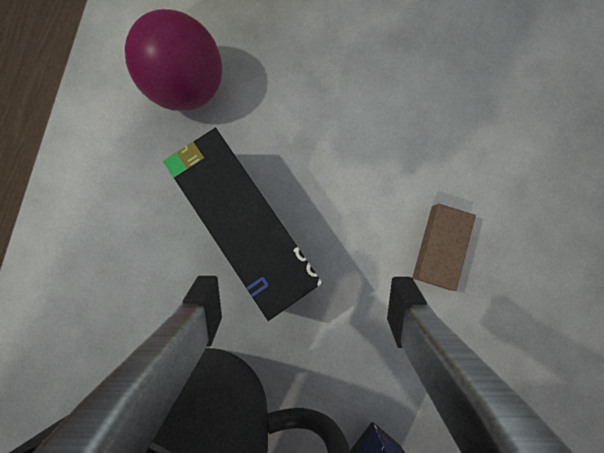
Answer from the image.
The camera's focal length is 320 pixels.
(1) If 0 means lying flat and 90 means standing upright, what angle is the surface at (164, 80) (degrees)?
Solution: 51
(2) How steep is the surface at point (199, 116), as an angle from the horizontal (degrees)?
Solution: 0
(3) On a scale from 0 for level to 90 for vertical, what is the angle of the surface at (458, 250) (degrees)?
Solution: 0
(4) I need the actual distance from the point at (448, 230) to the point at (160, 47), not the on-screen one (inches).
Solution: 7.9
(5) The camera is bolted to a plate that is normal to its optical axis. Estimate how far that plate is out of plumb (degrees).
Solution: 83
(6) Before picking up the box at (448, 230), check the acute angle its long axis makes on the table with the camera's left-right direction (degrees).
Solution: 72
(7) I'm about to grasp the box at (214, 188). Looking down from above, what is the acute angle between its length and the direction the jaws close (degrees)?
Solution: 55
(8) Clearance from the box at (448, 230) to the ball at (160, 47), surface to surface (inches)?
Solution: 6.4
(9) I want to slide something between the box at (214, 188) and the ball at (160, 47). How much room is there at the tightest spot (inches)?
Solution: 1.2
